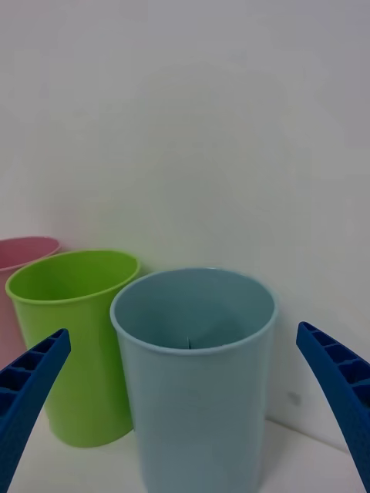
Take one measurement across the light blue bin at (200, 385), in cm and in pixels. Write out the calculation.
Physical size ≈ 13.3 cm
Edges: (126, 380), (267, 380)
Apparent size = 267 − 126 = 141 px
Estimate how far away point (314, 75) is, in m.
0.280
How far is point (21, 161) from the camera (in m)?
0.532
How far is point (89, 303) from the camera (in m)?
0.324
